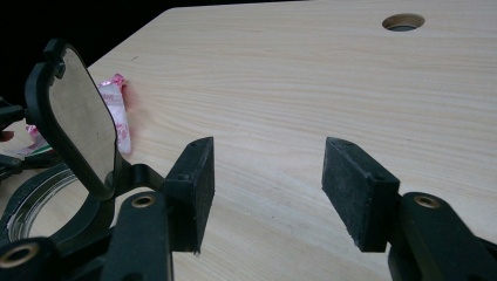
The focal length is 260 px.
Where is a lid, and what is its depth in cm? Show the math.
Position in the image: (75, 123)
Opposite edges: (40, 64), (111, 196)
Apparent span = sqrt((111 - 40)^2 + (196 - 64)^2) = 150 px
Actual span ≈ 7.1 cm
Distance from the camera = focal length * actual span / apparent span = 260 * 7.1 / 150 = 12.3 cm
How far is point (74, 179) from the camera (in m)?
0.197
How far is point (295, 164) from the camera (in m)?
0.235
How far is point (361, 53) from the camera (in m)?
0.320
